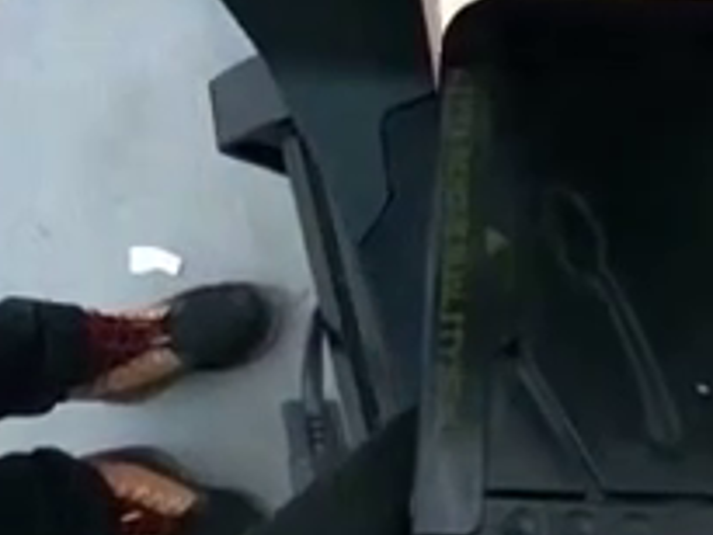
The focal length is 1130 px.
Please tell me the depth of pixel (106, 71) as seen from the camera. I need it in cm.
Its depth is about 159.4 centimeters.
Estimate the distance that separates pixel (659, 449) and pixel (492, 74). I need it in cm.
Approximately 3.4 centimeters.
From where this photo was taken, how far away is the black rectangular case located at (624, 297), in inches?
It's about 3.3 inches away.
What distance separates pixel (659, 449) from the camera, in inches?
About 3.1 inches.
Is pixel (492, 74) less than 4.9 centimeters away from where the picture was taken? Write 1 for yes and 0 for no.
0
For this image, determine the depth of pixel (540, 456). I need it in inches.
I'd say 3.1 inches.
